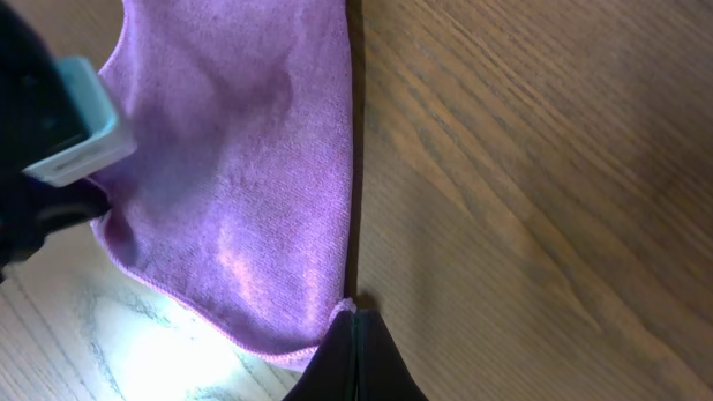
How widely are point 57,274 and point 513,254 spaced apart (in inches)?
12.45

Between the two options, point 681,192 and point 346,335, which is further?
point 681,192

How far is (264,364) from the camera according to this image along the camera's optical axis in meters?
0.247

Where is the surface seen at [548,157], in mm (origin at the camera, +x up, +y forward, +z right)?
(28, 241, 124)

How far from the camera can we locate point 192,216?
0.250m

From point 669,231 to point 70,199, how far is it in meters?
0.358

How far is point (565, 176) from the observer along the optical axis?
239 millimetres

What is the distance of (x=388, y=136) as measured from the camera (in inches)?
9.87

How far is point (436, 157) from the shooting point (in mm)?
247

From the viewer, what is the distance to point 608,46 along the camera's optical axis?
0.243 m

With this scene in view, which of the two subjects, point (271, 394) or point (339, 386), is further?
point (271, 394)

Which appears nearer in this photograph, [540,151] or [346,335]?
[346,335]

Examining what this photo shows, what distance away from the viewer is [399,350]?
24.1 centimetres

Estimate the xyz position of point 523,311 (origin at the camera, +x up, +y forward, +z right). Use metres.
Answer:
(-0.070, 0.236, 0.106)

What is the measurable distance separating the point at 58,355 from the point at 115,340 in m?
0.045

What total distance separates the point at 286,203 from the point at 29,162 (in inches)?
5.19

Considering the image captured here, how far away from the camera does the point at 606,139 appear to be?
239mm

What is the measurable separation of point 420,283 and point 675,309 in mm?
156

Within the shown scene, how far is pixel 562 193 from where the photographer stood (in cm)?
23.9

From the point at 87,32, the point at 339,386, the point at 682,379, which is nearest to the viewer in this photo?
the point at 339,386

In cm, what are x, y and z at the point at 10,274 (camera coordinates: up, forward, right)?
(-5.3, 26.7, -25.0)

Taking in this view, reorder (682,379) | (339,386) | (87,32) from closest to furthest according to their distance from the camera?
1. (339,386)
2. (682,379)
3. (87,32)

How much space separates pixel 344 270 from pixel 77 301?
0.193m
